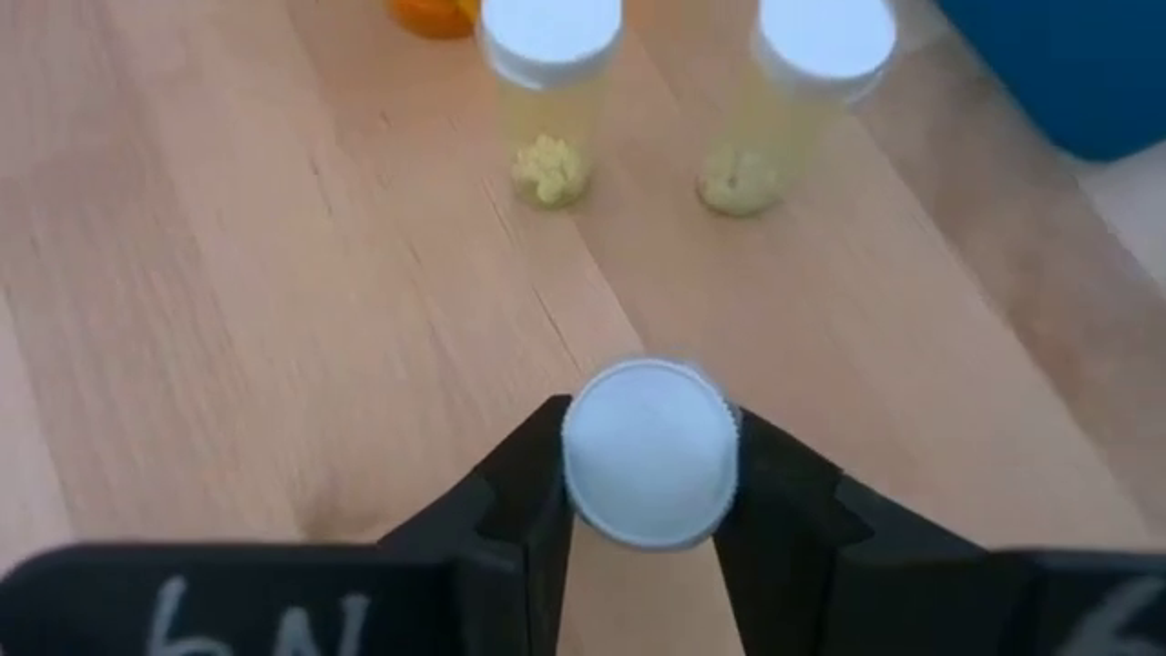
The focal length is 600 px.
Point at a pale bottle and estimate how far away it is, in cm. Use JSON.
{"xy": [649, 452], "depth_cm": 8.4}
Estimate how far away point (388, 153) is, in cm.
16.9
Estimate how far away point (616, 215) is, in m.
0.167
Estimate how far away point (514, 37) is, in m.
0.106
